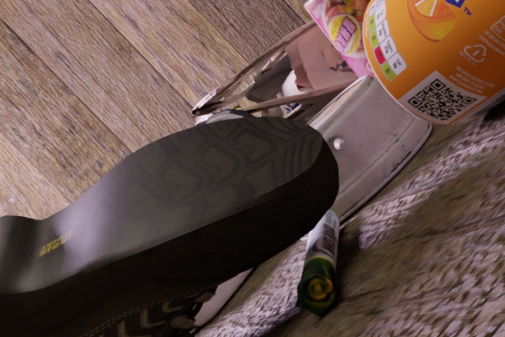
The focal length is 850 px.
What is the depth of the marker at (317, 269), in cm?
41.5
